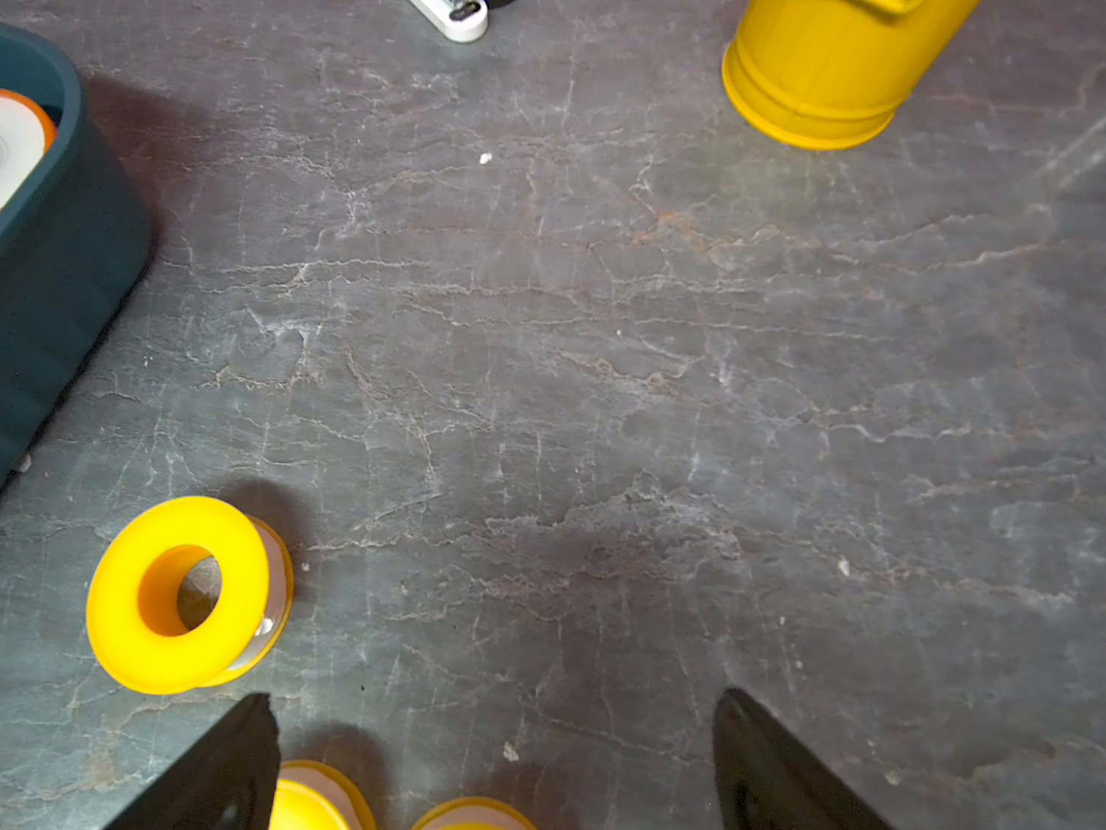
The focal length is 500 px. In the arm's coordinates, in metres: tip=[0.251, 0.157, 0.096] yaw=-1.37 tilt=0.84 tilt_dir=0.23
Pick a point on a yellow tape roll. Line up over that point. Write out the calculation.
Yellow tape roll: pixel (157, 656)
Going straight down, the gripper lands at: (497, 691)
Error right in the picture ≈ -0.105 m
Error up in the picture ≈ 0.009 m
Picture right, in the arm's axes = (cos(yaw), sin(yaw)) = (cos(-1.37), sin(-1.37)) = (0.199, -0.980)
Picture up, in the arm's axes = (-sin(yaw), cos(yaw)) = (0.980, 0.199)
Move = error right × picture right + error up × picture up = -0.105 × (0.199, -0.980) + 0.009 × (0.980, 0.199) = (-0.012, 0.105) m
Target = tip + move = (0.251, 0.157) + (-0.012, 0.105) = (0.239, 0.262) m
Length of the move = √((-0.012)² + 0.105²) = 0.106 m
Already lined up (within 0.02 m)? 0.106 ≥ 0.02, so no
